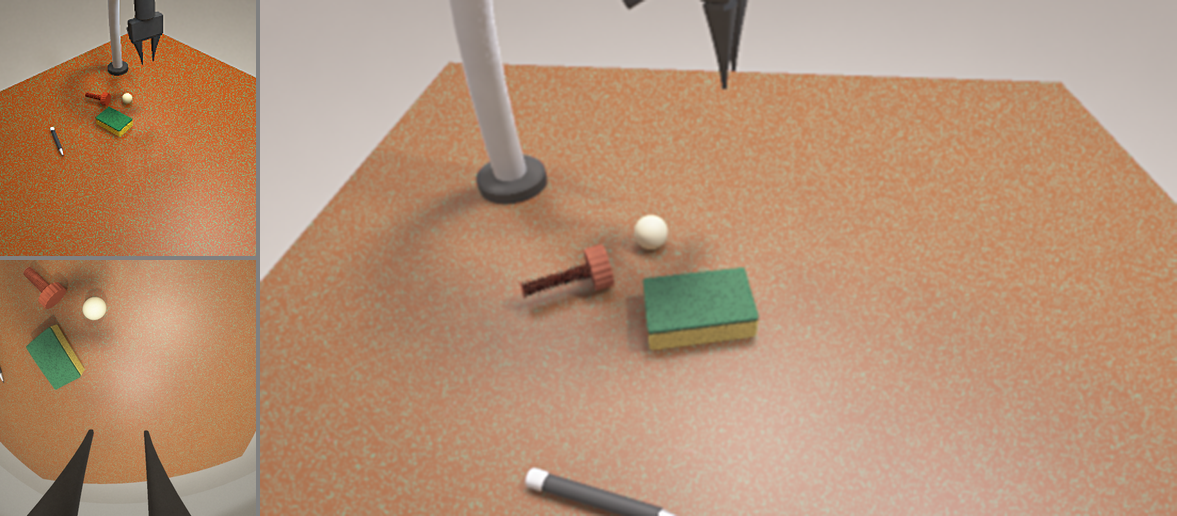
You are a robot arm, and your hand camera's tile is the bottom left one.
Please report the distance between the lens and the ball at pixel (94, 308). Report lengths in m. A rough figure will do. The camera is 0.19 m from the ball at pixel (94, 308).
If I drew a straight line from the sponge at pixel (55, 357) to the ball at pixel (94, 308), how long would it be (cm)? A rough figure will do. I get 12 cm.
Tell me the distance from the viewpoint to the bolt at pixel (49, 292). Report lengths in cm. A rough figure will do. It's about 17 cm away.
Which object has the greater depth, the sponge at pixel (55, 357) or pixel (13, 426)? Pixel (13, 426), it's more distant.
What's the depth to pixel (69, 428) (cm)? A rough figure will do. Close to 40 cm.
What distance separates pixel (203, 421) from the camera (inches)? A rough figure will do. About 15 in.
